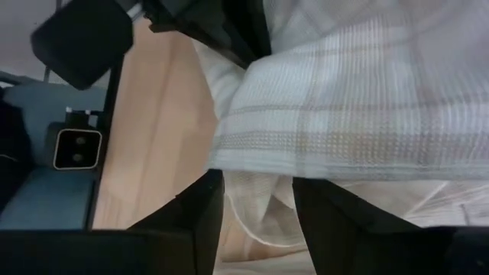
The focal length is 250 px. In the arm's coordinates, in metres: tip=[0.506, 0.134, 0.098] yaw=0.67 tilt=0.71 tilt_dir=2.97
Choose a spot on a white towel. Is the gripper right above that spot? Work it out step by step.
White towel: at (256, 210)
Going straight down, the gripper lands at: (314, 178)
Offset right in the image ≈ -0.022 m
Offset up in the image ≈ -0.018 m
Image right, in the arm's axes = (cos(yaw), sin(yaw)) = (cos(0.67), sin(0.67)) = (0.784, 0.621)
Image up, in the arm's axes = (-sin(yaw), cos(yaw)) = (-0.621, 0.784)
Move = offset right × image right + offset up × image up = -0.022 × (0.784, 0.621) + (-0.018) × (-0.621, 0.784) = (-0.006, -0.028) m
Target = tip + move = (0.506, 0.134) + (-0.006, -0.028) = (0.500, 0.106) m
Distance to move = √((-0.006)² + (-0.028)²) = 0.029 m
Lined up (within 0.02 m)? 0.029 ≥ 0.02, so no
